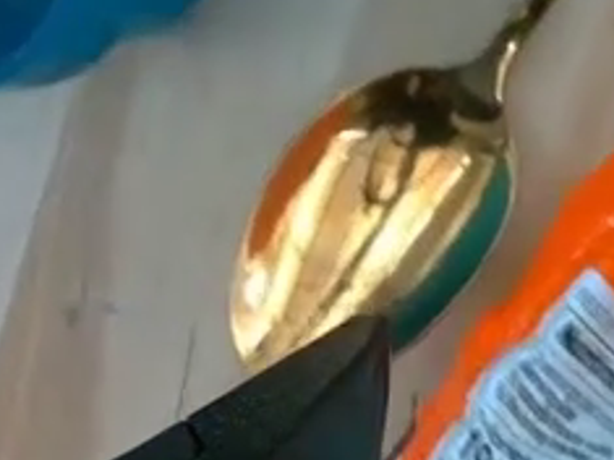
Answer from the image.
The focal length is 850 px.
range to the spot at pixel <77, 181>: 17.8 centimeters
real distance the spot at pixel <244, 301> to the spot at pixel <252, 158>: 3.4 centimeters
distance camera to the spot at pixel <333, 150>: 14.7 centimeters
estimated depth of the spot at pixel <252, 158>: 17.0 centimeters
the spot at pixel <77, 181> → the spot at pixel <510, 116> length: 8.4 centimeters
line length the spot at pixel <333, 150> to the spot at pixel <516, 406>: 5.2 centimeters
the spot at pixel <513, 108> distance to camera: 15.9 centimeters
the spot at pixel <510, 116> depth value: 16.0 centimeters
